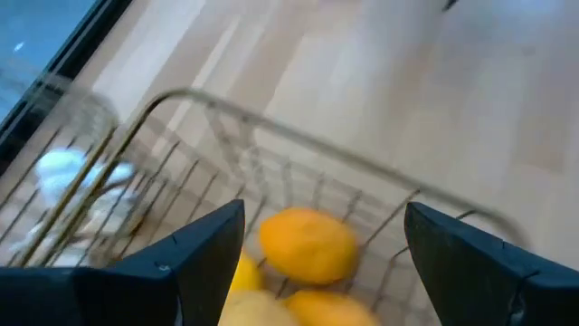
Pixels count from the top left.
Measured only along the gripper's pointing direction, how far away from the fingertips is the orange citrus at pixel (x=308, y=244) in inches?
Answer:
3.4
